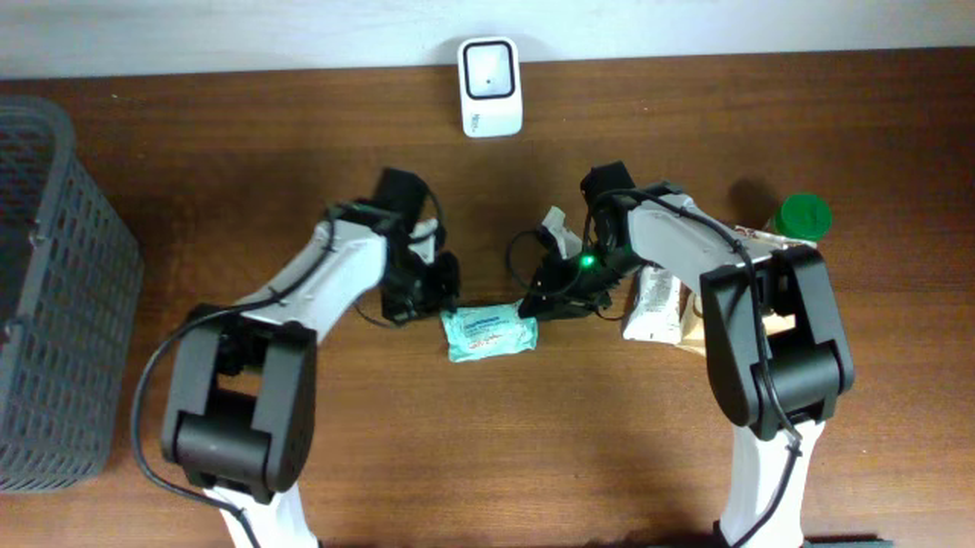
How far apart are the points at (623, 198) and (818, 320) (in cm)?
25.3
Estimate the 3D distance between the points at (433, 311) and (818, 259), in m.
0.446
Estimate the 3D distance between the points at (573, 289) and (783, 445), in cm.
33.1
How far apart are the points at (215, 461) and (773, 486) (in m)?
0.452
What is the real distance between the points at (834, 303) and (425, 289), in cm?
43.7
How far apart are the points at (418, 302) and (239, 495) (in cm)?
33.7
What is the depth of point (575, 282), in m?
0.837
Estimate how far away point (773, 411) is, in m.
0.529
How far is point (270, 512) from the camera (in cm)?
53.8
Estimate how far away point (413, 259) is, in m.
0.785
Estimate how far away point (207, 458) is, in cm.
49.1
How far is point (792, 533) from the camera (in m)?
0.648
